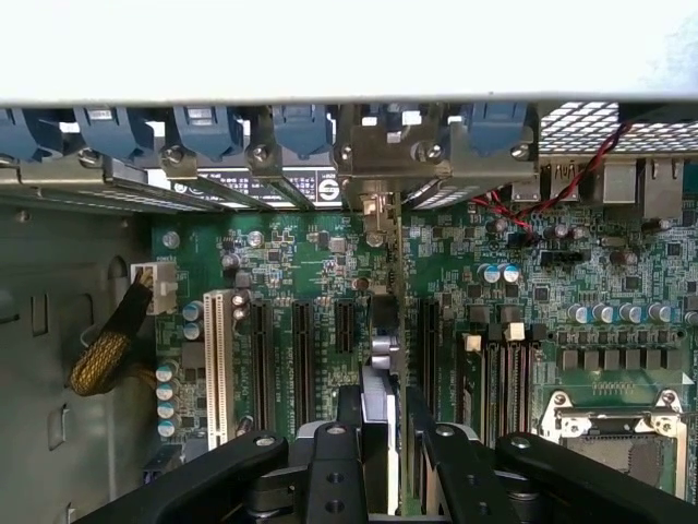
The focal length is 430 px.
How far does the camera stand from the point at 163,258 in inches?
8.34

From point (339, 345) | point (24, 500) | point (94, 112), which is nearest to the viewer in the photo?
point (94, 112)

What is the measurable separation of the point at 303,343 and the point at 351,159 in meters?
0.129

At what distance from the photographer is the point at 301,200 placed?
0.557ft

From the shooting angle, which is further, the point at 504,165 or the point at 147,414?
the point at 147,414

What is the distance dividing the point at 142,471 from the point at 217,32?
0.218m

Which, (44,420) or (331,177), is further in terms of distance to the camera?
(331,177)

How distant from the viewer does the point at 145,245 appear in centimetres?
21.7

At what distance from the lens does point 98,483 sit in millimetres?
179

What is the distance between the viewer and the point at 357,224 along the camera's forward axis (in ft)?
0.692

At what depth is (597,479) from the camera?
8.5 centimetres

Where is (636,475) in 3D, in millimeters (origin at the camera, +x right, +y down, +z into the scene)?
(147, 106, 216)

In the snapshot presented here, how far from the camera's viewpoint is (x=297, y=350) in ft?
0.694

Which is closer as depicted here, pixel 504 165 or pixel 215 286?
pixel 504 165

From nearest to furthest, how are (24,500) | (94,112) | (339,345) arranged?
(94,112) → (24,500) → (339,345)

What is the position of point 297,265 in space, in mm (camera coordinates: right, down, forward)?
(-25, -1, 212)

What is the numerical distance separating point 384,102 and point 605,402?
0.718ft

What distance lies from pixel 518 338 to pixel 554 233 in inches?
2.20

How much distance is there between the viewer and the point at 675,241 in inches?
8.32

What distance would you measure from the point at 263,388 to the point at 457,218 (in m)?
0.127

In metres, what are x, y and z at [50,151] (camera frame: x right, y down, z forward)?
(-0.066, -0.026, 0.094)

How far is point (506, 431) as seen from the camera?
21.5cm

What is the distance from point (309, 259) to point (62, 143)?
0.413 ft
